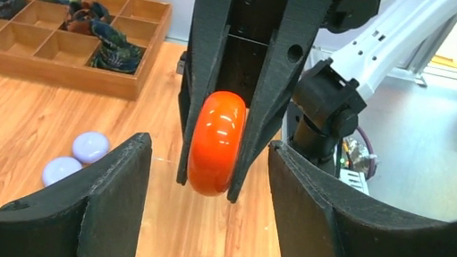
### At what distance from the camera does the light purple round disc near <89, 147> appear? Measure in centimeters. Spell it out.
forty-seven centimetres

